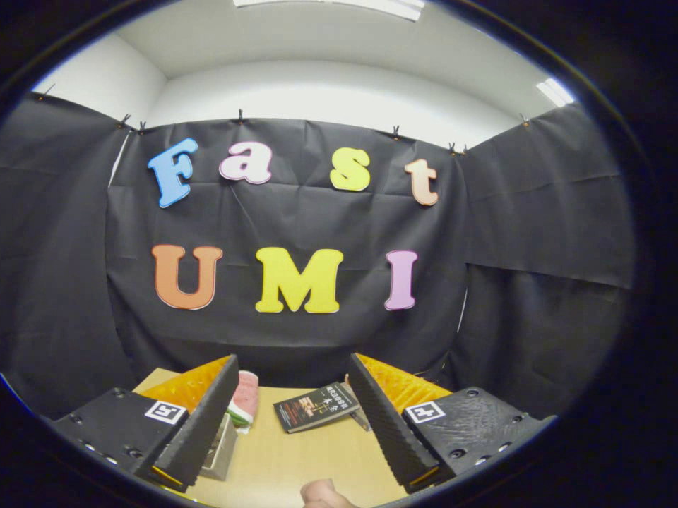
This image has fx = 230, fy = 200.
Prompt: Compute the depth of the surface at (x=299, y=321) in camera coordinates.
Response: about 89.7 cm

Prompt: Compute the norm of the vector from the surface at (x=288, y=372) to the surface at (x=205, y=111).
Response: about 158.5 cm

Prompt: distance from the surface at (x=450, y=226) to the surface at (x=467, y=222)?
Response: about 12.3 cm

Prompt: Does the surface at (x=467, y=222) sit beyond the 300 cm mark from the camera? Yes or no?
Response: no

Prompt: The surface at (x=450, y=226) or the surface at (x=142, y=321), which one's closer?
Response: the surface at (x=142, y=321)

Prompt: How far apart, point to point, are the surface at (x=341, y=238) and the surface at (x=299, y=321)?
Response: about 43.6 cm

